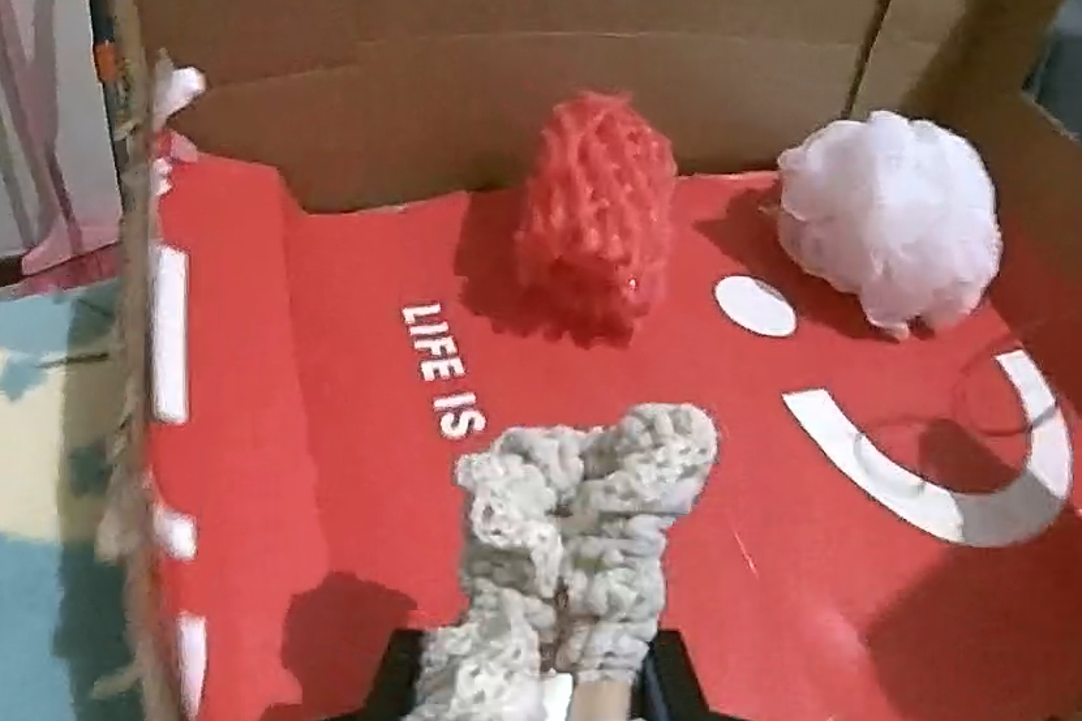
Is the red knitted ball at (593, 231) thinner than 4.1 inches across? yes
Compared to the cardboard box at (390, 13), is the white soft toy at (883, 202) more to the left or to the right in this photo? right
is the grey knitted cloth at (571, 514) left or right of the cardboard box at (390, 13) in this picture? right
